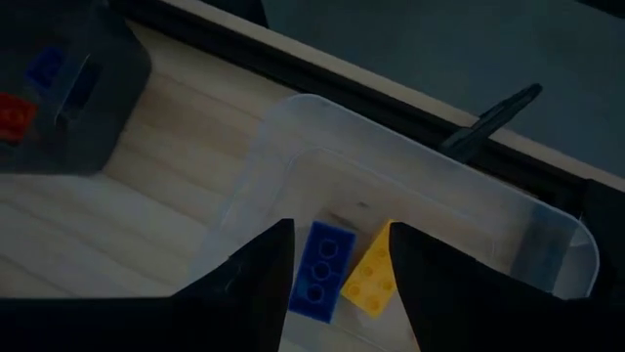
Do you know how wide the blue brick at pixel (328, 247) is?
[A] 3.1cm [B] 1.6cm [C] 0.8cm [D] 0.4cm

A

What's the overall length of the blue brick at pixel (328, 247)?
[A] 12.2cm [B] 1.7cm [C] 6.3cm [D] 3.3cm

C

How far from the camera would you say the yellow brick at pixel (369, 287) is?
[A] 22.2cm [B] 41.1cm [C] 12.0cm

A

